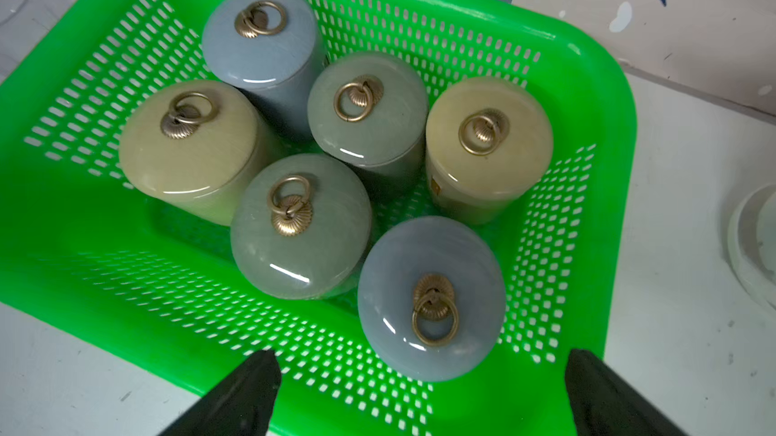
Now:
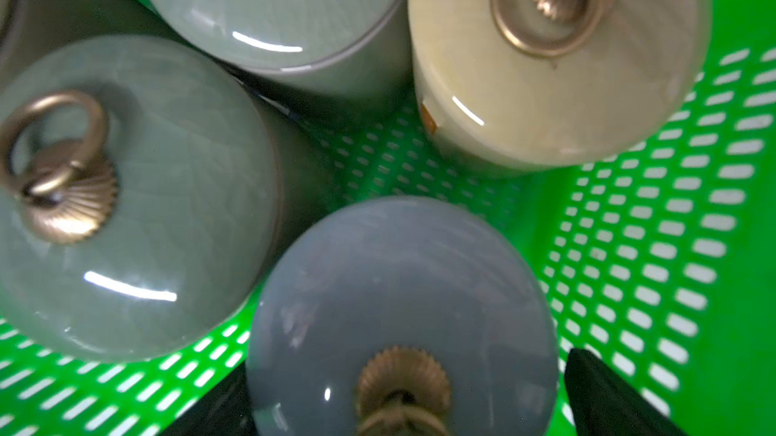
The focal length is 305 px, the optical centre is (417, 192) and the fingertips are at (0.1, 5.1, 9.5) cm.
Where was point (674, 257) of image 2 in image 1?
[559, 256]
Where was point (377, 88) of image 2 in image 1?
[405, 176]
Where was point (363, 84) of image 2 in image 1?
[400, 173]
